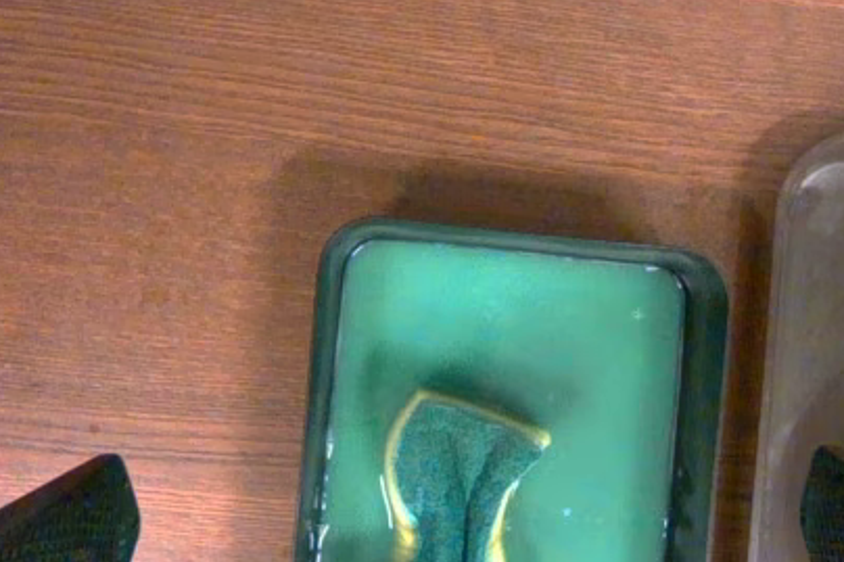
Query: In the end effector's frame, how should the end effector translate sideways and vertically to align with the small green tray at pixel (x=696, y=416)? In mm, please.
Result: In gripper coordinates, pointing the fingers straight at the small green tray at pixel (x=696, y=416) calls for a shift of 110 millimetres right and 147 millimetres down.
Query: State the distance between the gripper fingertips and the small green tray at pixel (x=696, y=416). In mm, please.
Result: The gap between the jaw tips and the small green tray at pixel (x=696, y=416) is about 266 millimetres.
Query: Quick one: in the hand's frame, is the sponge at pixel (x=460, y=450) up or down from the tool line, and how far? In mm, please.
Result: The TCP, moving up or down in the gripper's own frame to center on the sponge at pixel (x=460, y=450), needs to go 150 millimetres down.
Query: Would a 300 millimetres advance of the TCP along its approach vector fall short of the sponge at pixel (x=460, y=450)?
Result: no
